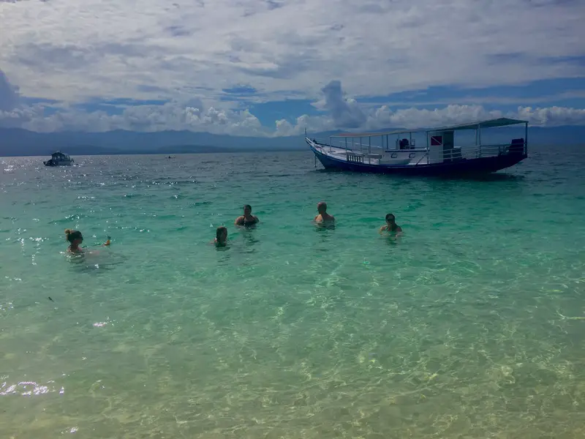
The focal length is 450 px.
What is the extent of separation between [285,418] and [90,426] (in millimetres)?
2039

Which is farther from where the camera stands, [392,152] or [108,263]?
[392,152]

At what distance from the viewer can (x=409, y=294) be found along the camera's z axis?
8.16 meters

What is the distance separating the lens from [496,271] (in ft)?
31.3

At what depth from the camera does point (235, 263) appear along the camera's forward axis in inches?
424

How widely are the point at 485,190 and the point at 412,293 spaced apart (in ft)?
77.9

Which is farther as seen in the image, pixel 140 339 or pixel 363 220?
pixel 363 220

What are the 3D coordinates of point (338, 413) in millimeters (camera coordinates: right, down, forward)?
(492, 2057, 4723)

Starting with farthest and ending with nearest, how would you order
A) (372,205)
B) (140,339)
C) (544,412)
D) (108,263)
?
(372,205) > (108,263) > (140,339) > (544,412)

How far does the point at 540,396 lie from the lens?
4.87m

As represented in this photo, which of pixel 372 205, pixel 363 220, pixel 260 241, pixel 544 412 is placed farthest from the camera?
pixel 372 205

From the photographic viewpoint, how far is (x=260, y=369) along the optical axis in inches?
224

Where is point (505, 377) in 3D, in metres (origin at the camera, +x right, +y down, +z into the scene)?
(2.52, 1.86, 5.27)

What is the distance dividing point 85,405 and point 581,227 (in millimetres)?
15593

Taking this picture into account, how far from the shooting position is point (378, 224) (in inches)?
634

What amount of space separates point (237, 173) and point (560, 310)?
5450 centimetres

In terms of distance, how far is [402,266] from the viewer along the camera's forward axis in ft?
32.9

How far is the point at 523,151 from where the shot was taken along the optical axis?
120 ft

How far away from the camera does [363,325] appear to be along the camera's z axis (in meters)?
6.88

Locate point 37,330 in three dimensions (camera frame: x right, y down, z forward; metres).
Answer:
(-4.03, 1.75, 7.04)

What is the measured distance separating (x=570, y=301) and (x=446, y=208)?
13.6m

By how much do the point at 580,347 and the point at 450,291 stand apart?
8.26ft

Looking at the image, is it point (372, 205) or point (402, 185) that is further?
point (402, 185)
